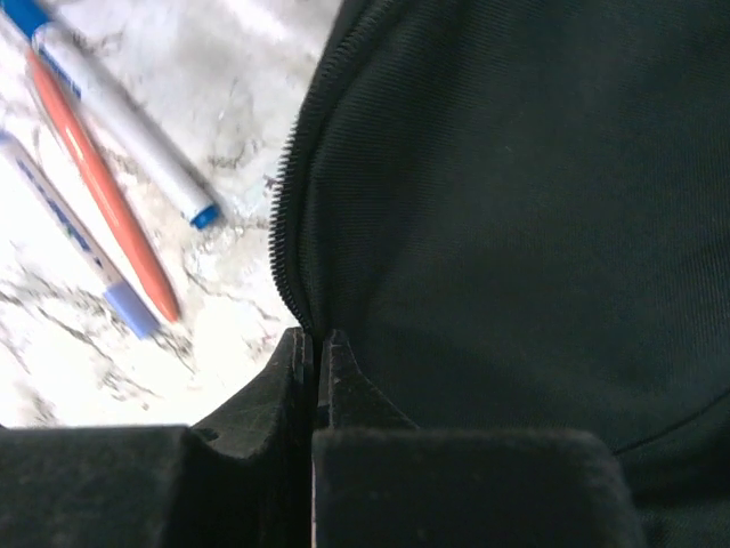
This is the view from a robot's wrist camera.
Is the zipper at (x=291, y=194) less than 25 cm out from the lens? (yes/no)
Yes
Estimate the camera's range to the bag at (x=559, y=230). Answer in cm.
18.6 cm or so.
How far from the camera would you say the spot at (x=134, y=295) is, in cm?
Somewhere near 24.8 cm.
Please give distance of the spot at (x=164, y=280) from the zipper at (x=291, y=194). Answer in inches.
About 4.8 in, straight-line.
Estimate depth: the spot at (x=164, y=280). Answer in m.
It's 0.248 m away.
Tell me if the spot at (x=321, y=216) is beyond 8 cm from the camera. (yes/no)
Yes
